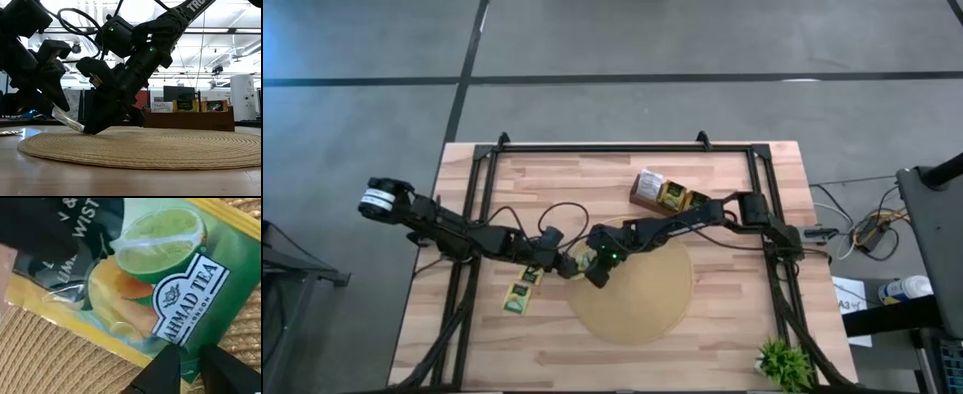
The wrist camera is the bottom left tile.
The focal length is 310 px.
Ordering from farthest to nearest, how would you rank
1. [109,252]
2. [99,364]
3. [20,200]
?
[99,364]
[109,252]
[20,200]

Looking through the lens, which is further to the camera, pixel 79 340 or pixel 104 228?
pixel 79 340

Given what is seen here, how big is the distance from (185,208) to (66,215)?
34 millimetres

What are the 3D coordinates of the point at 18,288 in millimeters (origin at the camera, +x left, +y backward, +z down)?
(35, -103, -2)

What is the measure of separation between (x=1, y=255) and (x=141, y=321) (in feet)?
0.311

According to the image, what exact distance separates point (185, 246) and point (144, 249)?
0.012m

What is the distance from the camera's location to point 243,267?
0.277 ft

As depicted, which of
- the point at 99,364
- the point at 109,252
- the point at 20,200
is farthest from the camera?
the point at 99,364

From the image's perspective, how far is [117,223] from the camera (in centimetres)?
8.9

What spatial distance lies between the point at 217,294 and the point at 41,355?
3.25 inches

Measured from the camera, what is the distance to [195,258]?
87 mm

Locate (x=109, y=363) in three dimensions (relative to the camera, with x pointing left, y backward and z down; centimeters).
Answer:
(0.8, -11.6, 2.5)

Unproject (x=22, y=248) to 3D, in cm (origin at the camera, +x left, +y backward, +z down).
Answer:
(2.7, -8.2, -1.2)

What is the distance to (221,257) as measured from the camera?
3.36 inches

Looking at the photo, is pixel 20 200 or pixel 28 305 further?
pixel 28 305

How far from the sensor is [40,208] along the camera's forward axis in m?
0.077

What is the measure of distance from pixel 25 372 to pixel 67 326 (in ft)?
0.166

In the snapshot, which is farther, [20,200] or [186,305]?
[186,305]

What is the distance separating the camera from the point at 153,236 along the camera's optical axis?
3.45 inches

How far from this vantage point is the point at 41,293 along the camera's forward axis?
0.101 metres

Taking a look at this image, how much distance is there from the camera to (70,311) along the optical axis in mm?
101

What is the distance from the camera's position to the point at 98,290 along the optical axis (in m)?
0.096
